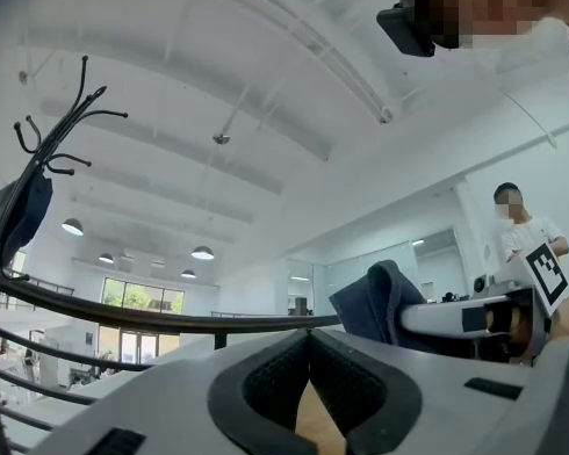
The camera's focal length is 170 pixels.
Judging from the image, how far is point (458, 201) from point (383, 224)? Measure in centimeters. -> Somewhere around 205.9 centimeters.
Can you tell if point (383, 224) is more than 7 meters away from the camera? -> no
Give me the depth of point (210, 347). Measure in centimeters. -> 197.1 centimeters from the camera.
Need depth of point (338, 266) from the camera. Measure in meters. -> Point (338, 266) sits about 5.552 meters away.
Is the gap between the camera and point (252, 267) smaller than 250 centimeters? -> no
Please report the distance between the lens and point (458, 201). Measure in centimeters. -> I'd estimate 307.9 centimeters.
